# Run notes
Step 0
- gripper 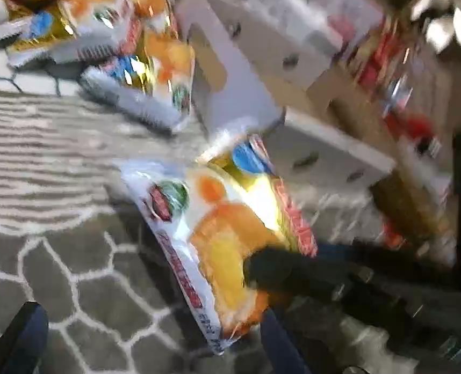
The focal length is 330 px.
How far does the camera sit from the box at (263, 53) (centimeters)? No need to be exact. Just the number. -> 39
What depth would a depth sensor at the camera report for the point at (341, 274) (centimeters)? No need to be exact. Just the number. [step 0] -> 13
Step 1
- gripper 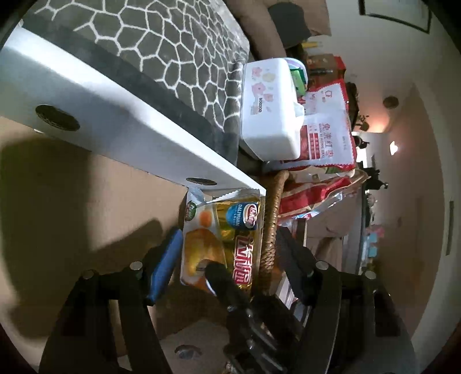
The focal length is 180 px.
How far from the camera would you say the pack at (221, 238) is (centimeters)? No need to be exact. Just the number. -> 14
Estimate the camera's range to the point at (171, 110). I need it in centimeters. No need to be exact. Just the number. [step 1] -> 15
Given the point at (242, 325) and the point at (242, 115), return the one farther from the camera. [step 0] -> point at (242, 115)
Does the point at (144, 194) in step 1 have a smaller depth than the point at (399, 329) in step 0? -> No.
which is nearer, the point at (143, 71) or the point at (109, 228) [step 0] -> point at (109, 228)
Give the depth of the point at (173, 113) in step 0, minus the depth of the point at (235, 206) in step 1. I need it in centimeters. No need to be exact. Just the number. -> 6
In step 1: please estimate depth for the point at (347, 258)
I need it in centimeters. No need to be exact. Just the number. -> 137
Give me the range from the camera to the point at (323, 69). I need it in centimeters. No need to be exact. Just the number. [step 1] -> 122
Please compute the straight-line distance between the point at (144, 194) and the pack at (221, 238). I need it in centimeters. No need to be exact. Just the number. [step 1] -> 7
